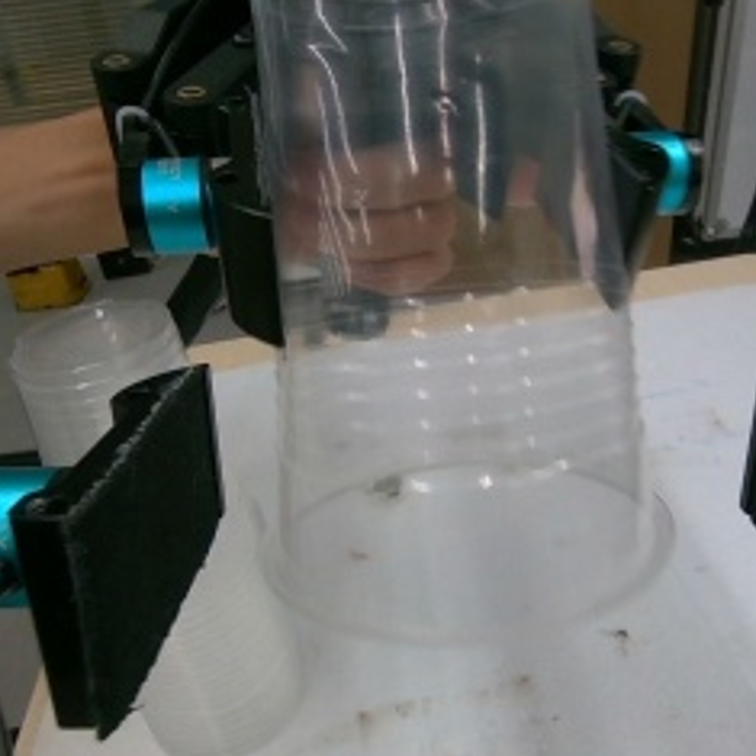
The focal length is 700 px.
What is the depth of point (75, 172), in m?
0.265
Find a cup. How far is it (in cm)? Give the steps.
Pixel: (107, 342)
Edge pixels: (25, 402), (180, 348)
Size in pixels = √((180 - 25)² + (402 - 348)²) = 164 px
Real size ≈ 4.6 cm
Depth = focal length · real size / size in pixels = 700 · 4.6 / 164 = 19.6 cm
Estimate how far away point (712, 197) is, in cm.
209.1
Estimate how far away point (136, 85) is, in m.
0.133
